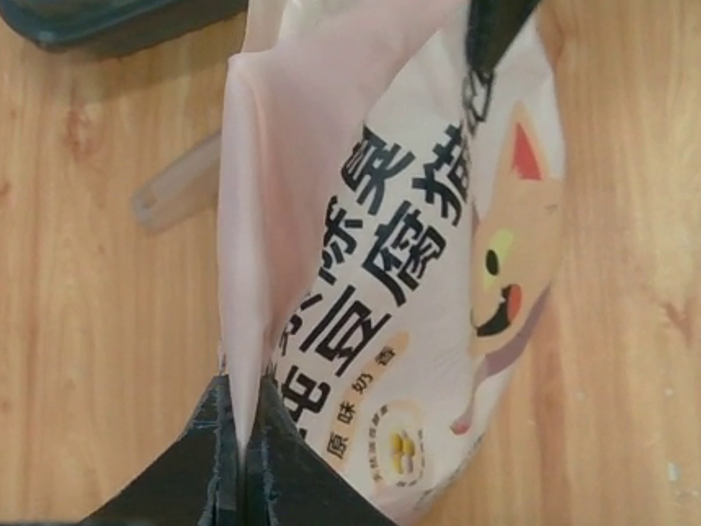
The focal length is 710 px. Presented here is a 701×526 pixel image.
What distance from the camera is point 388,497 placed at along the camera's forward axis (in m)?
0.257

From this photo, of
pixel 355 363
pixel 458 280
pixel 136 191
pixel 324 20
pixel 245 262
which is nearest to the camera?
pixel 245 262

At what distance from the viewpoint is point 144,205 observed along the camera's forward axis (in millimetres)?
428

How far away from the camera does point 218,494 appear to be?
0.278 ft

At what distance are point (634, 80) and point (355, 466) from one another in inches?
10.69

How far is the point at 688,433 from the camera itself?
364 mm

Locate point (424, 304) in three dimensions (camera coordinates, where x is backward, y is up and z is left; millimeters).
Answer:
(-245, -14, -24)

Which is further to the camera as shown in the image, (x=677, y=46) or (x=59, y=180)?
(x=59, y=180)

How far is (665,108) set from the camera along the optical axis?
1.296ft

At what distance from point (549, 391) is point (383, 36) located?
0.264 meters

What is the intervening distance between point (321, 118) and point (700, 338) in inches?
11.59

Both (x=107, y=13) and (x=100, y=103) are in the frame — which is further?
(x=100, y=103)

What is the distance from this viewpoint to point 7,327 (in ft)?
1.489

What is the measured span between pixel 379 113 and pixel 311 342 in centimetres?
7.2

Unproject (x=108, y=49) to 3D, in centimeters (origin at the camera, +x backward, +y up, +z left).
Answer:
(-44.4, 13.7, 15.5)

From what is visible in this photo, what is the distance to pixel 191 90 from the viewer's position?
0.456 meters

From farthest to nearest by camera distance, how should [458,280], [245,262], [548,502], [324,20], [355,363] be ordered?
1. [548,502]
2. [458,280]
3. [355,363]
4. [324,20]
5. [245,262]

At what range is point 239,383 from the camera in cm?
11.9

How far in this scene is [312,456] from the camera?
0.101m

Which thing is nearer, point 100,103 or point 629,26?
point 629,26

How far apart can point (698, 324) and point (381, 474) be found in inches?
8.05

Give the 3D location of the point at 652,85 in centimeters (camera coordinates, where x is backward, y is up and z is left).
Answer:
(-39.8, 9.1, -15.4)

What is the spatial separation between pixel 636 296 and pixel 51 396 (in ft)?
1.150
